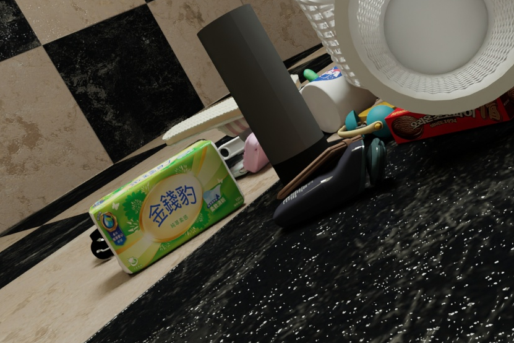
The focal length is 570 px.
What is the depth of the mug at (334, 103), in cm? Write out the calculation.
Edges: (320, 128), (370, 91)
True span parallel to the image plane ≈ 10.5 cm
Span in pixels = √((370 − 320)² + (128 − 91)²) = 62 px
Distance = focal length × true span ÷ span in pixels = 570 × 10.5 ÷ 62 = 96.5 cm
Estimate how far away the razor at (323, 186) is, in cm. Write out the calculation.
Edges: (273, 217), (386, 150)
True span parallel to the image plane ≈ 13.9 cm
Span in pixels = √((386 − 273)² + (217 − 150)²) = 131 px
Distance = focal length × true span ÷ span in pixels = 570 × 13.9 ÷ 131 = 60.5 cm
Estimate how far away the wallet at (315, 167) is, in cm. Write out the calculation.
Edges: (277, 199), (357, 135)
True span parallel to the image plane ≈ 11.9 cm
Span in pixels = √((357 − 277)² + (199 − 135)²) = 102 px
Distance = focal length × true span ÷ span in pixels = 570 × 11.9 ÷ 102 = 66.5 cm
